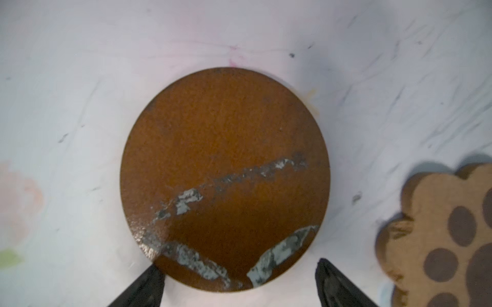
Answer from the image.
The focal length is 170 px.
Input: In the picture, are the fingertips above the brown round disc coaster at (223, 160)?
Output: no
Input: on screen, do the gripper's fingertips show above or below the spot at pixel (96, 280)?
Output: above
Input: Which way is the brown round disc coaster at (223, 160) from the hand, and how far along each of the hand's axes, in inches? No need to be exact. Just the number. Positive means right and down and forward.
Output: (0, -2, 1)
